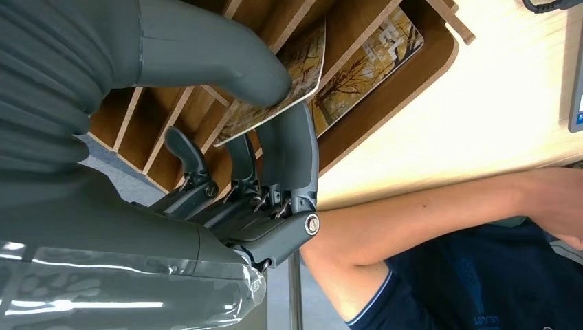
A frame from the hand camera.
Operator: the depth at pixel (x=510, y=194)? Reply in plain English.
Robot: Looking through the camera, pixel (x=510, y=194) is about 39.8 centimeters away.
